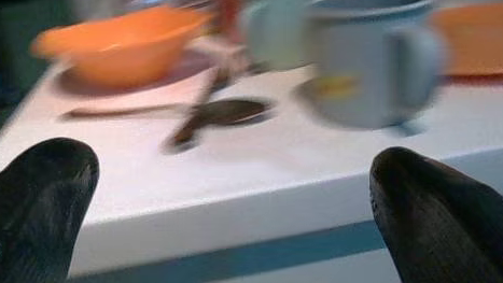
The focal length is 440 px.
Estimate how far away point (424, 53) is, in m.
0.253
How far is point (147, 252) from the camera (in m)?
0.266
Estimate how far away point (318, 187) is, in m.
0.260
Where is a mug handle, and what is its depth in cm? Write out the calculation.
Position in the image: (420, 52)
Edge pixels: (417, 26), (422, 106)
Size in the image = √((422 - 417)² + (106 - 26)²) = 80 px
True size ≈ 4.9 cm
Depth = focal length · true size / size in the image = 440 · 4.9 / 80 = 26.9 cm
